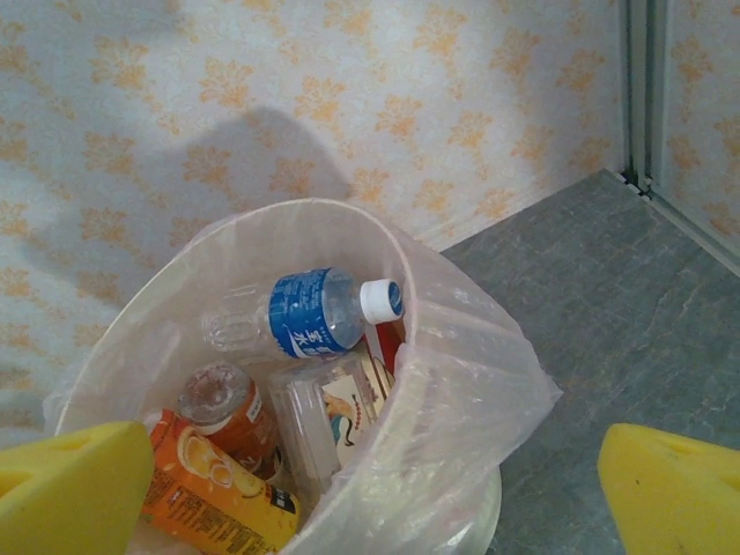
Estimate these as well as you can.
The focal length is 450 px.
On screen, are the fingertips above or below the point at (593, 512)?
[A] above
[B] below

A

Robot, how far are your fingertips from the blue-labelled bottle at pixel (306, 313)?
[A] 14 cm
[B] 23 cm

B

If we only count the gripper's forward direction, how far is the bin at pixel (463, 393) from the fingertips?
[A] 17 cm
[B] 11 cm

B

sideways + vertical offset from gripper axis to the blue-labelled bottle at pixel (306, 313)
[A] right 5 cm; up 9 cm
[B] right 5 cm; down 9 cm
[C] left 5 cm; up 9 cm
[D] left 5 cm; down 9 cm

D

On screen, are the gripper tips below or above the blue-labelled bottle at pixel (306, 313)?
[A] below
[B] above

A

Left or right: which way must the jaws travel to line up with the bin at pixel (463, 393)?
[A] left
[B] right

B

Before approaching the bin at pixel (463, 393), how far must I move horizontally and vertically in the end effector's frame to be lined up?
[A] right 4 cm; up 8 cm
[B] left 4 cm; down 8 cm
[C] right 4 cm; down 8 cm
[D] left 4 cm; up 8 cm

C

